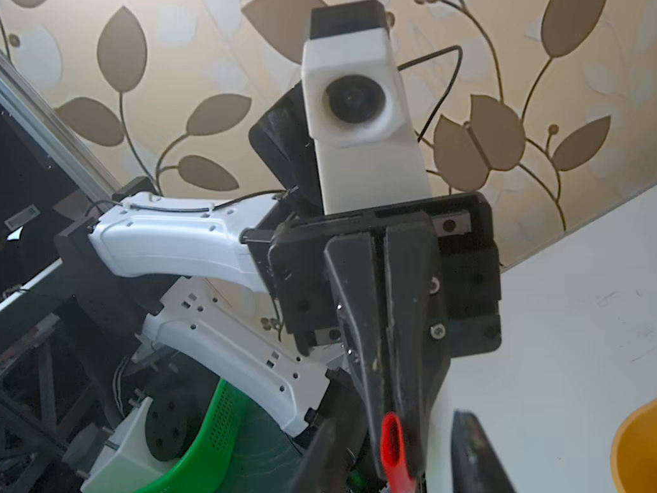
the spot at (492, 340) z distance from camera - 0.211 m
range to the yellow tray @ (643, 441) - 0.338 m
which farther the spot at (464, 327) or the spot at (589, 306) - the spot at (589, 306)
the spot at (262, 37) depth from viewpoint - 0.631 m
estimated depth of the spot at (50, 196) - 0.942 m
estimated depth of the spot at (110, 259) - 0.466 m
